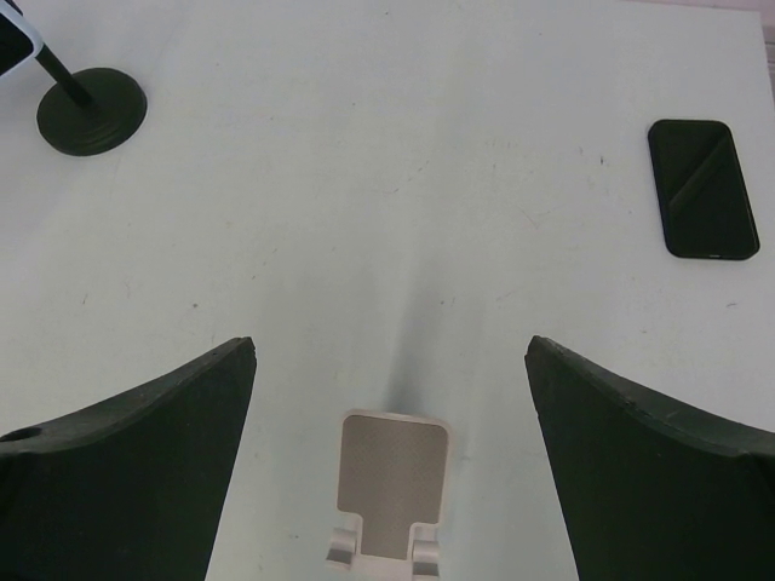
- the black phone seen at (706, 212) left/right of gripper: Right
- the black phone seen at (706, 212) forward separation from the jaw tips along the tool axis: 24.7 centimetres
